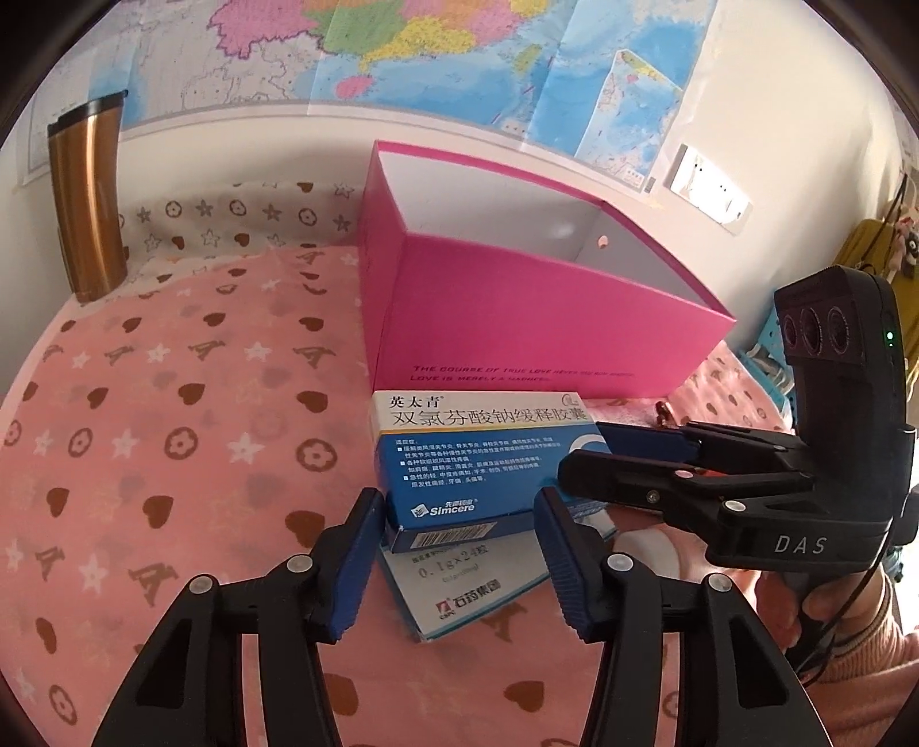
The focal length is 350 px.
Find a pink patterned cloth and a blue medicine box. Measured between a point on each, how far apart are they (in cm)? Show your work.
Pink patterned cloth: pixel (189, 429), depth ≈ 15.1 cm
Blue medicine box: pixel (464, 462), depth ≈ 13.0 cm
Gap in the image plane ≈ 14.9 cm
Depth gap = 15.1 - 13.0 = 2.1 cm
Total distance = √(gap in the image plane² + depth gap²) = √(14.9² + 2.1²) = 15.0 cm
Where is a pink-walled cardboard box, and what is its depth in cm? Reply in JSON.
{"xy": [499, 276], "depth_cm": 15.5}
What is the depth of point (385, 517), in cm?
11.7
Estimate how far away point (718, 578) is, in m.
0.063
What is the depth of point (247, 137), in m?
0.238
